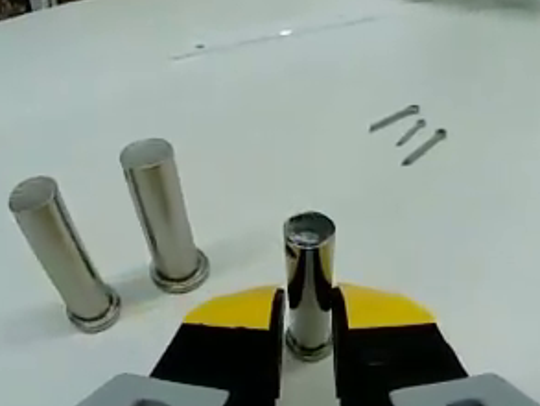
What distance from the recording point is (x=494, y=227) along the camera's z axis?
0.586 feet

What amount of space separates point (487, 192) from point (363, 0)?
0.521m

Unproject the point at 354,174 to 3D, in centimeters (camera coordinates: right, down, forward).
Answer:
(4.9, -1.6, 22.3)

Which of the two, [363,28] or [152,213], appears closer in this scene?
[152,213]

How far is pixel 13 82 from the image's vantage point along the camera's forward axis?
371mm

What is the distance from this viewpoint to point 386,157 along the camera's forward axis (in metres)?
0.234

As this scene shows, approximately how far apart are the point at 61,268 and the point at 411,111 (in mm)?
254

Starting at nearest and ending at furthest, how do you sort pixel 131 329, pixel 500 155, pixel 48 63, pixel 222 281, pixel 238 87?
pixel 131 329 → pixel 222 281 → pixel 500 155 → pixel 238 87 → pixel 48 63

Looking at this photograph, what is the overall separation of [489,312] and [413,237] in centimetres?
5.5

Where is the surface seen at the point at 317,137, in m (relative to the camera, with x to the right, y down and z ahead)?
(0.032, -0.044, 0.257)

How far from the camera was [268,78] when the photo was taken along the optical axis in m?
0.336

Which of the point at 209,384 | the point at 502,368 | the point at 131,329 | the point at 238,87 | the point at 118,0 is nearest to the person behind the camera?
the point at 209,384

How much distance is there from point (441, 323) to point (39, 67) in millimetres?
489

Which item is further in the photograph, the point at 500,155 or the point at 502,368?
the point at 500,155

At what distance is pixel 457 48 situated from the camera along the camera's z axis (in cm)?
39.3

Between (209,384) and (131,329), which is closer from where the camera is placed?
(209,384)

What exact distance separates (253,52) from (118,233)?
0.274 m

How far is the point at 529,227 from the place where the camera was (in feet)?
0.573

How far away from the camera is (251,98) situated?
306 mm

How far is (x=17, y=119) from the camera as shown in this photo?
296 millimetres

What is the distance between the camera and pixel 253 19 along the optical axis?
505mm

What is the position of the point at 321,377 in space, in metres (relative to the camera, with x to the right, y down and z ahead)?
(0.017, 0.065, 0.132)

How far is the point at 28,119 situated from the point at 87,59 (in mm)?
147
